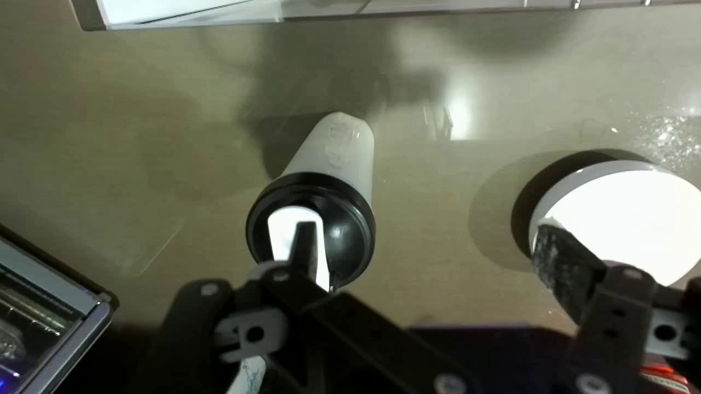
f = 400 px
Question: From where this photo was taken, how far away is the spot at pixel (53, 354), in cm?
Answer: 52.7 cm.

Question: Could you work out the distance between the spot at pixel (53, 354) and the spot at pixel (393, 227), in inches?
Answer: 18.6 in.

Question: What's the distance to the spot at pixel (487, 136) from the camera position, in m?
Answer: 0.438 m.

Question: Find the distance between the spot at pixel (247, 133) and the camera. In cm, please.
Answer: 46.8 cm.

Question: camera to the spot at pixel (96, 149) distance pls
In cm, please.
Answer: 50.2 cm.

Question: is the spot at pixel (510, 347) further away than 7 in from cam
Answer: No.

